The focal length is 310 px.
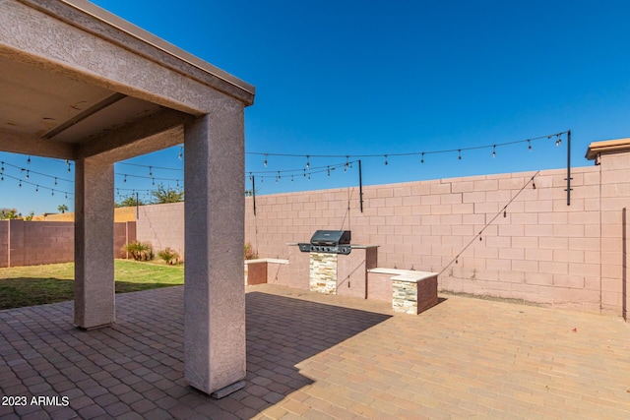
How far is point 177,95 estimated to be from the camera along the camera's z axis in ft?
8.38

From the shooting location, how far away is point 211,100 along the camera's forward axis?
9.09ft

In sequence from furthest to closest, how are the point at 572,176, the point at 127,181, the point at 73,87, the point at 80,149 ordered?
the point at 127,181 → the point at 572,176 → the point at 80,149 → the point at 73,87

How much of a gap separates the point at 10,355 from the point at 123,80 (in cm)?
382

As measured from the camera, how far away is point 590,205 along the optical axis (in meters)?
5.41

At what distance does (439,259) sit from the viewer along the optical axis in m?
6.95

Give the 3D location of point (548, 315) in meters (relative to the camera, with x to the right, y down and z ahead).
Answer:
(4.07, 1.83, 5.36)

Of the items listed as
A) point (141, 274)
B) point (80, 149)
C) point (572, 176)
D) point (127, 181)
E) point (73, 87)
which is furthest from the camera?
point (127, 181)

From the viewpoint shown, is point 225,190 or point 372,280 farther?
point 372,280

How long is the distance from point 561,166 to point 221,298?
20.8 feet

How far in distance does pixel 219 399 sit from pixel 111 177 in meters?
3.81

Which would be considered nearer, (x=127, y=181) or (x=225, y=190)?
(x=225, y=190)

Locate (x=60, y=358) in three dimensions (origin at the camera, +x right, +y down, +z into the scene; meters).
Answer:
(-3.00, 1.75, 3.63)

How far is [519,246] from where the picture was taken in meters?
6.07

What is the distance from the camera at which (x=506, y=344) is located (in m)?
4.09

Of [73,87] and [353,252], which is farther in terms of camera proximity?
[353,252]

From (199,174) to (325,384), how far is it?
2.35 metres

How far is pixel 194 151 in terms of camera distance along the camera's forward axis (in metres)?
2.81

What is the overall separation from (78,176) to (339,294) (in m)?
5.37

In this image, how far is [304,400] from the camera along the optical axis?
273 centimetres

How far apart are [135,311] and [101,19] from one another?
5105 mm

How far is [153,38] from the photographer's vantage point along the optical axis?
7.81ft

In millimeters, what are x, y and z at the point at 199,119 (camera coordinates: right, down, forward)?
(-1044, -817, 2779)
